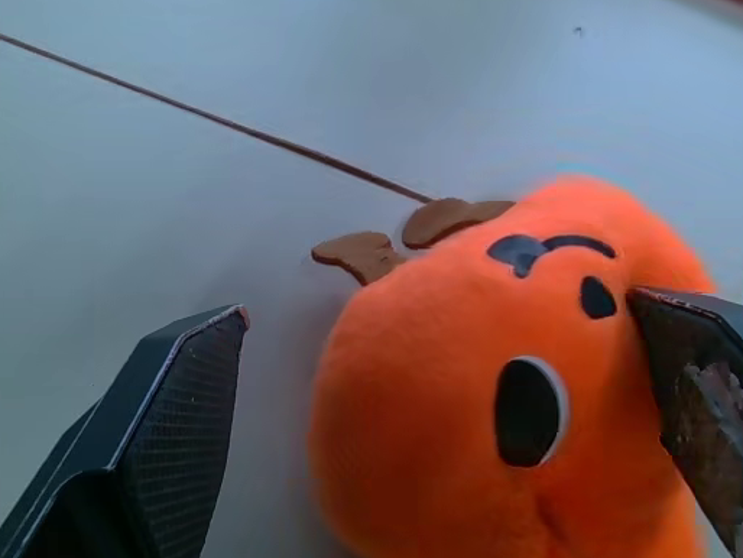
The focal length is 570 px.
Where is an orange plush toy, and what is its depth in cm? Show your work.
Position in the image: (487, 372)
Edge pixels: (316, 375), (650, 387)
Size in pixels = √((650 − 316)² + (387 − 375)²) = 334 px
Physical size ≈ 5.5 cm
Distance from the camera = focal length × physical size / size in pixels = 570 × 5.5 / 334 = 9.4 cm
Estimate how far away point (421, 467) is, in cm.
8.9
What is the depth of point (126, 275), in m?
0.126
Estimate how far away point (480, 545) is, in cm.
8.4
